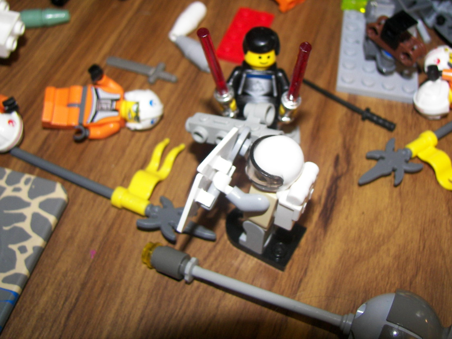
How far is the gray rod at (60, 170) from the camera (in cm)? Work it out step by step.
Opposite edges: (10, 150), (111, 194)
Physical size ≈ 3.8 cm
Apparent size = √((111 − 10)² + (194 − 150)²) = 110 px
Focal length ≈ 540 px
Distance from the camera = focal length × physical size ÷ apparent size = 540 × 3.8 ÷ 110 = 18.7 cm
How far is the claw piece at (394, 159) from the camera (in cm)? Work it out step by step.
Opposite edges: (358, 183), (422, 165)
Physical size ≈ 2.4 cm
Apparent size = √((422 − 358)² + (183 − 165)²) = 66 px
Distance from the camera = focal length × physical size ÷ apparent size = 540 × 2.4 ÷ 66 = 19.6 cm
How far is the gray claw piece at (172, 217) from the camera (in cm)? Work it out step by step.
Opposite edges: (145, 209), (215, 239)
Physical size ≈ 2.5 cm
Apparent size = √((215 − 145)² + (239 − 209)²) = 76 px
Distance from the camera = focal length × physical size ÷ apparent size = 540 × 2.5 ÷ 76 = 17.8 cm
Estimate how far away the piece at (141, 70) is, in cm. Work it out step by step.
Opposite edges: (106, 60), (177, 79)
Physical size ≈ 3.0 cm
Apparent size = √((177 − 106)² + (79 − 60)²) = 73 px
Distance from the camera = focal length × physical size ÷ apparent size = 540 × 3.0 ÷ 73 = 22.2 cm
